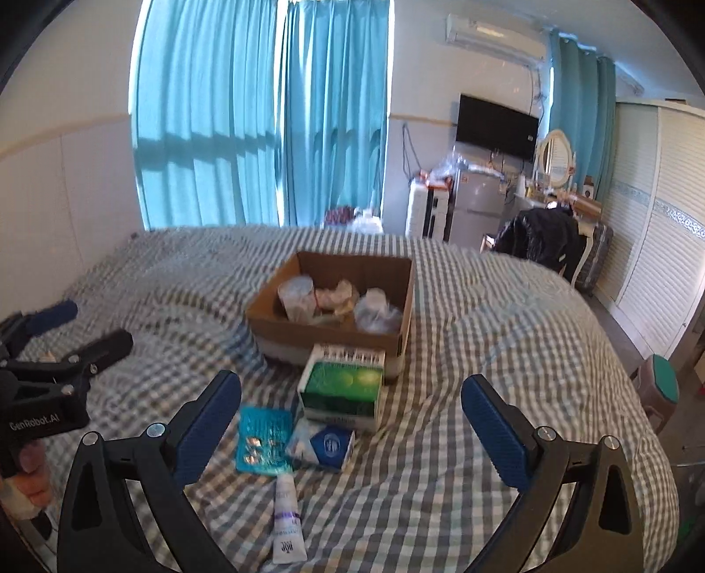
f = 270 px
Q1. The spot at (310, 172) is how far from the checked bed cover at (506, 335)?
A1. Roughly 2258 millimeters.

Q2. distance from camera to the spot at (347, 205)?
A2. Roughly 2429 millimeters.

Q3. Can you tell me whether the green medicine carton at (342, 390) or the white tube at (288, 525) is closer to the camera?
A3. The white tube.

